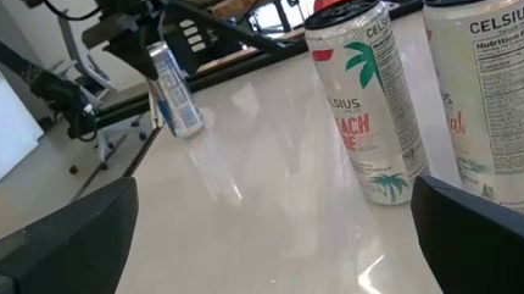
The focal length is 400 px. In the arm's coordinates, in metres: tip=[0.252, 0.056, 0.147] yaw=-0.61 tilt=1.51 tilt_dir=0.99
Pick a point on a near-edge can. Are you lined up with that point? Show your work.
Near-edge can: pixel (485, 12)
Spot straight below the gripper: below the picture
Gap right in the picture ~ 0.115 m
Gap up in the picture ~ 0.113 m
Picture right, in the arm's axes = (cos(yaw), sin(yaw)) = (cos(-0.61), sin(-0.61)) = (0.820, -0.573)
Picture up, in the arm's axes = (-sin(yaw), cos(yaw)) = (0.573, 0.820)
Move = gap right * picture right + gap up * picture up = 0.115 * (0.820, -0.573) + 0.113 * (0.573, 0.820) = (0.159, 0.027) m
New position = tip + move = (0.252, 0.056) + (0.159, 0.027) = (0.411, 0.083) m
Length of the move = sqrt(0.159**2 + 0.027**2) = 0.161 m
Lined up (within 0.02 m)? 0.161 >= 0.02, so no
